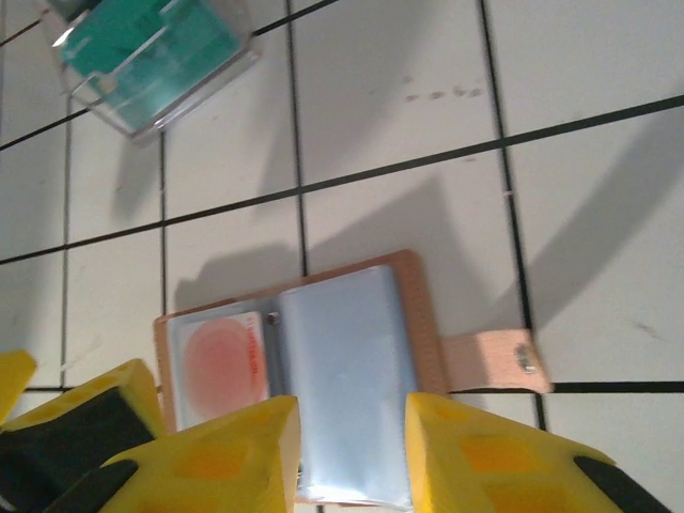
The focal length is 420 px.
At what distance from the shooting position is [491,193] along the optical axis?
0.578 feet

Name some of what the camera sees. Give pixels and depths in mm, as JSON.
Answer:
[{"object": "grey-blue sleeve page", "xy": [347, 374], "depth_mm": 190}, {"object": "credit card", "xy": [215, 363], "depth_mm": 217}, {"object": "teal pack", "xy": [149, 53], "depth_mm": 232}, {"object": "card holder", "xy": [422, 321], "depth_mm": 181}]

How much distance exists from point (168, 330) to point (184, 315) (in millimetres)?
22

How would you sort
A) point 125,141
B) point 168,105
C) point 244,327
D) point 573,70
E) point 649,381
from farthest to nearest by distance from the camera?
point 125,141, point 168,105, point 244,327, point 573,70, point 649,381

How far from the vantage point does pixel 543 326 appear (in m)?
0.162

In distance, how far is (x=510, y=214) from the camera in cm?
17.2

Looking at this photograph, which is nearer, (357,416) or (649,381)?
(649,381)

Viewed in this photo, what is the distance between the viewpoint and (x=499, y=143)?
17.7cm

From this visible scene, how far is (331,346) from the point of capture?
194 mm

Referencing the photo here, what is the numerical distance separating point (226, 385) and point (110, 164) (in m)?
0.182

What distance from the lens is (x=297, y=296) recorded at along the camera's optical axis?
0.206 m

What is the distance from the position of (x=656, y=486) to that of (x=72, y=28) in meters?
0.346

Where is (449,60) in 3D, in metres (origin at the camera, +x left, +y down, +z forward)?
(-0.049, -0.091, 0.190)

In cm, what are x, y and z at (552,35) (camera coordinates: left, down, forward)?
(-8.6, -9.2, 17.2)

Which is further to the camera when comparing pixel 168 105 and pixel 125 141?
pixel 125 141

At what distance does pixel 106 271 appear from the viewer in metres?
0.281

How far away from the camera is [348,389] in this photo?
19.0 cm

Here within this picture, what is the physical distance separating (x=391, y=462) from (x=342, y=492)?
2.7cm
